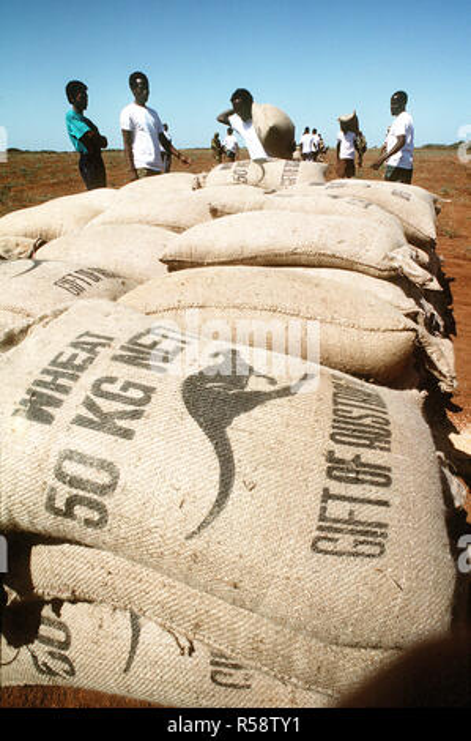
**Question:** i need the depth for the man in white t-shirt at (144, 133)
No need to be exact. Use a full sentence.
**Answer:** The camera's distance to the man in white t-shirt at (144, 133) comes out to 4.7 m.

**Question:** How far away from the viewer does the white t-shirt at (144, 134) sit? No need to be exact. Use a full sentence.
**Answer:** The white t-shirt at (144, 134) has a depth from the camera of 4.7 m.

